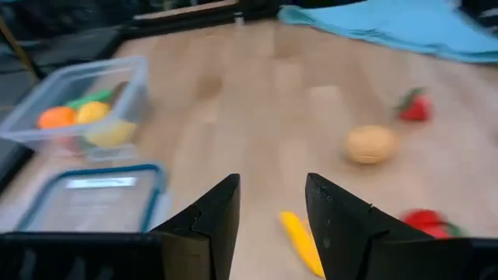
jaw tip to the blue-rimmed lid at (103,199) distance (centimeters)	26.6
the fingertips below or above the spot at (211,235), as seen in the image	above
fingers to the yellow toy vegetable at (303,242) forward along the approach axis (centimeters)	8.5
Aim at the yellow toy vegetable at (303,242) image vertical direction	down
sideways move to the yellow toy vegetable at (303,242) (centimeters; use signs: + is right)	3.7
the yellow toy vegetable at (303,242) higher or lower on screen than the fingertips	lower
